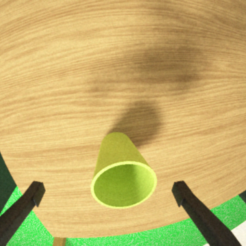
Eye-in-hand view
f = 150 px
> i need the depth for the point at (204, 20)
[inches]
approx. 7.4in
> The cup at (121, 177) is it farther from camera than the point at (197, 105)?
nope
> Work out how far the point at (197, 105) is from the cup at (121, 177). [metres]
approx. 0.177m
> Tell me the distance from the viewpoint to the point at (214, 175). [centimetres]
approx. 31.1cm
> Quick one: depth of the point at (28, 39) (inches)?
approx. 6.4in
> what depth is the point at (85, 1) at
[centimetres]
approx. 15.7cm
